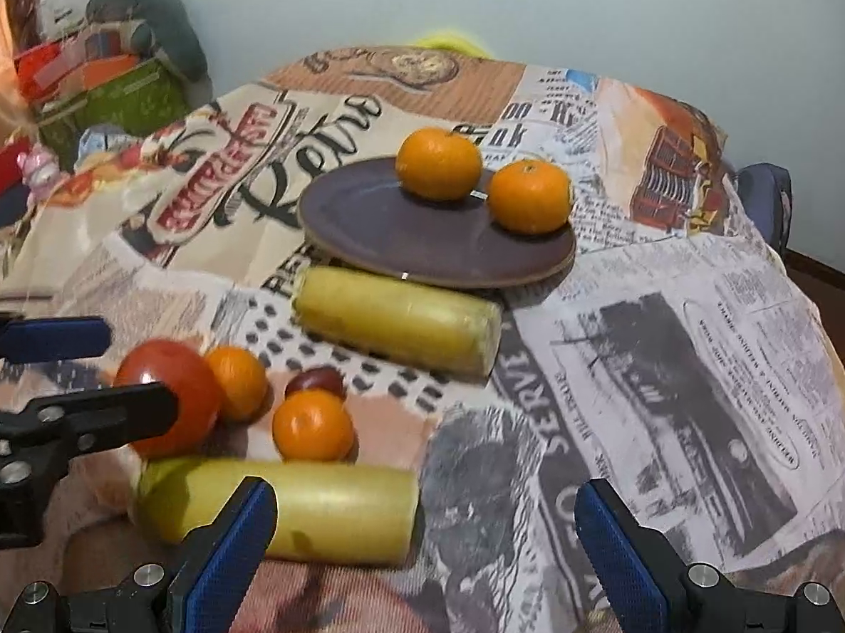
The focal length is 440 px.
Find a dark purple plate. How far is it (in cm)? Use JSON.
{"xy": [408, 236], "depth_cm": 28.8}
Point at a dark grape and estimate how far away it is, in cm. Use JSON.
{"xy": [313, 382], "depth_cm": 19.4}
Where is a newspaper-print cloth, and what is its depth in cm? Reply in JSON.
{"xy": [686, 364], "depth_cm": 22.9}
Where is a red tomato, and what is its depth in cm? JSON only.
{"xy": [197, 390], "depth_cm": 15.1}
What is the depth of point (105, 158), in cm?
35.0
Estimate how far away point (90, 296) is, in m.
0.239
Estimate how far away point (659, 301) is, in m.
0.259
